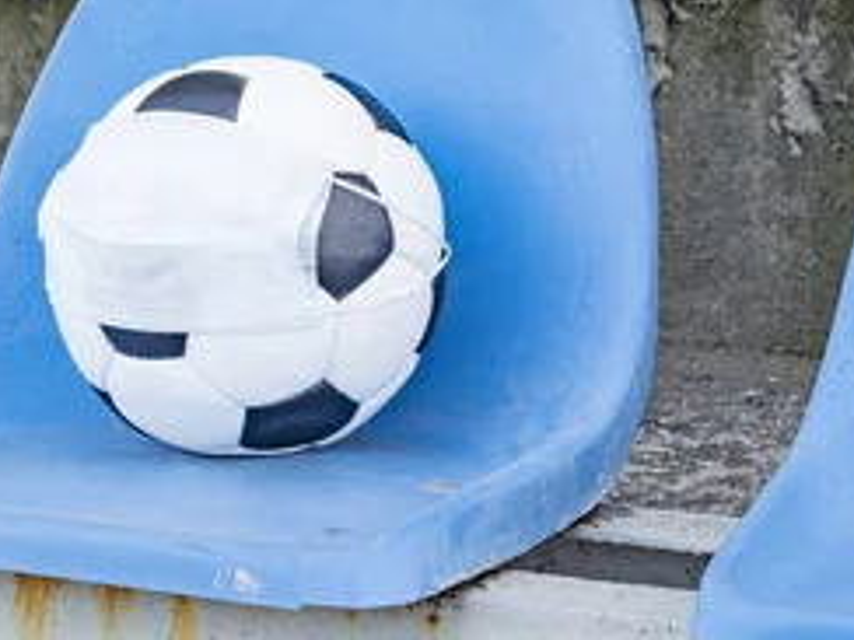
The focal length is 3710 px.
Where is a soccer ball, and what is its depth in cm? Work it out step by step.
Pixel: (246, 257)
Edges: (85, 379), (404, 131)
Apparent size = √((404 − 85)² + (379 − 131)²) = 404 px
Physical size ≈ 21.4 cm
Depth = focal length × physical size / apparent size = 3710 × 21.4 / 404 = 196.5 cm
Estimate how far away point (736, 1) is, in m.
2.424
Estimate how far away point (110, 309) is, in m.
1.973
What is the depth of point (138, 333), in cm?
196.8
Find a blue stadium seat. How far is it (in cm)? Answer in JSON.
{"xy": [484, 375], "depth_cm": 204.2}
